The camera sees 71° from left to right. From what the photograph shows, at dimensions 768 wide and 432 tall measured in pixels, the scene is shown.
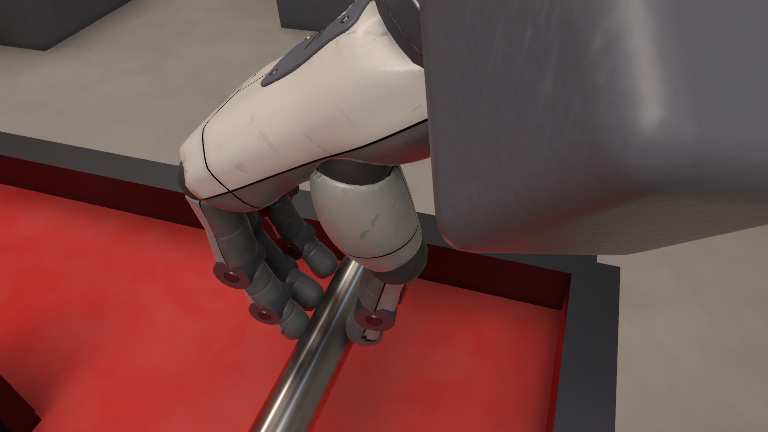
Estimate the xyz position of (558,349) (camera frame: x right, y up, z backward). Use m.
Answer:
(0.111, -0.085, -0.344)

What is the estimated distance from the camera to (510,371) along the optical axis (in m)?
0.352

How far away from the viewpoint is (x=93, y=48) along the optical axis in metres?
2.575

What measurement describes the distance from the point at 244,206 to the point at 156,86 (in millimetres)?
2350

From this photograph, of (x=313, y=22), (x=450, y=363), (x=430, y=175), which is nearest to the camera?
(x=450, y=363)

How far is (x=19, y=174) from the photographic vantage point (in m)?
0.503

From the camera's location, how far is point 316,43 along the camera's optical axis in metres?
0.148

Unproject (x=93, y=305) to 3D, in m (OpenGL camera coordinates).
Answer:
(-0.219, -0.067, -0.408)

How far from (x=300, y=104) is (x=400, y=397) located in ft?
0.807

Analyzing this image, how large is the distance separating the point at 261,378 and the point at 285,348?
0.026 metres

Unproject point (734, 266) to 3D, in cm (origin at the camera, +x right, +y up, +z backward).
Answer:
(91.5, -13.2, -141.4)

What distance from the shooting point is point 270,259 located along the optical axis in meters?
0.237

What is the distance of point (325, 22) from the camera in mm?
2552

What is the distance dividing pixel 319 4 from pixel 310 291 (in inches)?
97.90

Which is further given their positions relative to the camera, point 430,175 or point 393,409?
point 430,175

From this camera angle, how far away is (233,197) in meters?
0.170

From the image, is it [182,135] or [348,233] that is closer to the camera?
[348,233]

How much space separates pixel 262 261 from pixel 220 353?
181 mm

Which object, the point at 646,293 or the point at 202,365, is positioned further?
the point at 646,293

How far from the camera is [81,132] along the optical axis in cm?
203.5

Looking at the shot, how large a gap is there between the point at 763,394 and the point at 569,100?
143.0cm

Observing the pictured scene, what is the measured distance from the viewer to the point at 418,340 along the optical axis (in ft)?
1.221

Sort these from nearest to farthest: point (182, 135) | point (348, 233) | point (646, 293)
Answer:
point (348, 233), point (646, 293), point (182, 135)
